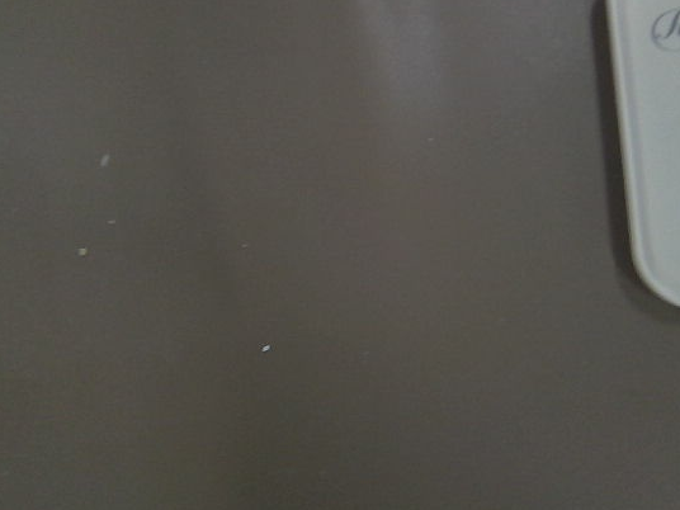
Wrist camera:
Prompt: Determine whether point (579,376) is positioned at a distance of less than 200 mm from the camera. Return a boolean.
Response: False

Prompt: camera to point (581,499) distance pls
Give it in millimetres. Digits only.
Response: 320

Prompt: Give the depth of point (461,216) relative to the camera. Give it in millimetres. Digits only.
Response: 343

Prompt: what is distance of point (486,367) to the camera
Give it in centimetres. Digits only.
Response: 33.0

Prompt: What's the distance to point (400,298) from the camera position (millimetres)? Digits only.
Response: 337

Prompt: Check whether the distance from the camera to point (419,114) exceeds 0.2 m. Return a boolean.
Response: True

